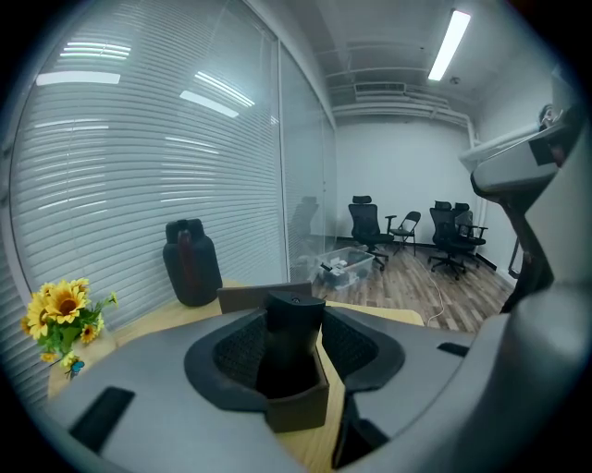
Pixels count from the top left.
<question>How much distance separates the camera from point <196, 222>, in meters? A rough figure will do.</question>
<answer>Maybe 0.30 meters.</answer>
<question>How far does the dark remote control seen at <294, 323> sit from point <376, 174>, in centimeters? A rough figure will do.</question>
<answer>Around 319 centimeters, point to point.</answer>
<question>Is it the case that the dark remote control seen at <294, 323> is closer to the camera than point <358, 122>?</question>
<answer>Yes.</answer>
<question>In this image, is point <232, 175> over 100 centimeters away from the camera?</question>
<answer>No.</answer>
